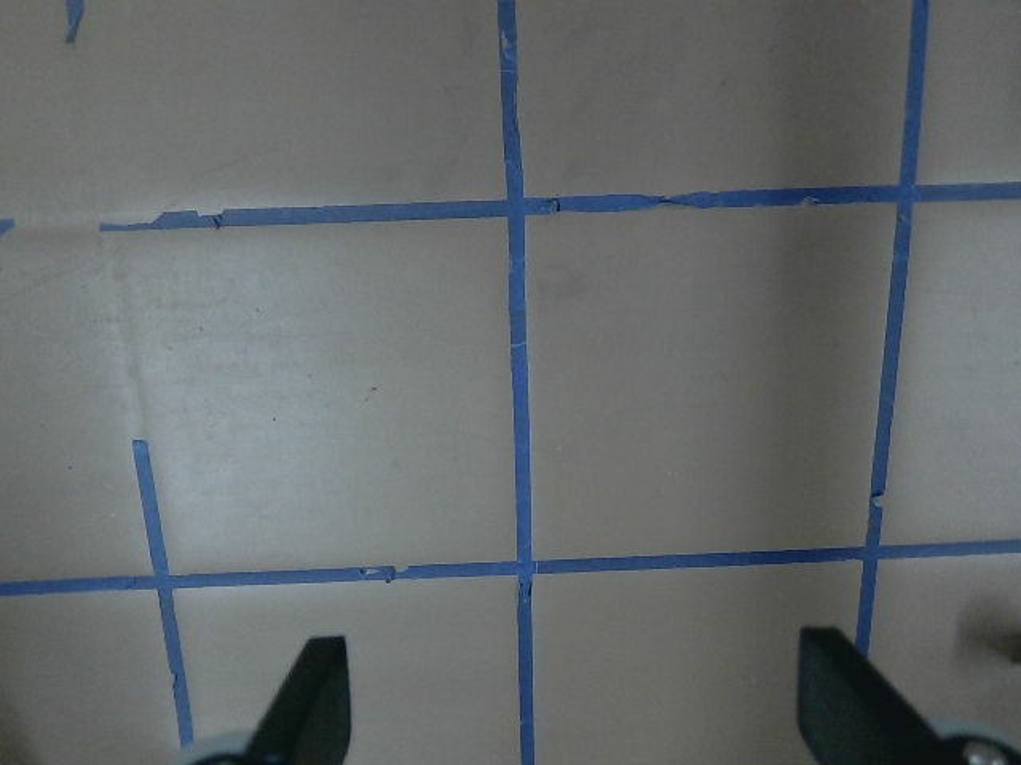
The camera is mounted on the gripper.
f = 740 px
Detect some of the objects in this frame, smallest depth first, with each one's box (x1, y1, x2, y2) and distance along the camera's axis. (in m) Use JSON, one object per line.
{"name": "blue tape", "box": [101, 201, 506, 233], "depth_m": 0.443}
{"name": "blue tape", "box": [498, 0, 534, 765], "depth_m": 0.444}
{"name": "blue tape", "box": [526, 186, 898, 215], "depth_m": 0.447}
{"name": "blue tape", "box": [916, 182, 1021, 202], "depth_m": 0.448}
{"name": "blue tape", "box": [0, 577, 156, 598], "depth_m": 0.499}
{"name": "blue tape", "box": [132, 440, 193, 746], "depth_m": 0.500}
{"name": "blue tape", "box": [877, 539, 1021, 559], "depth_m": 0.513}

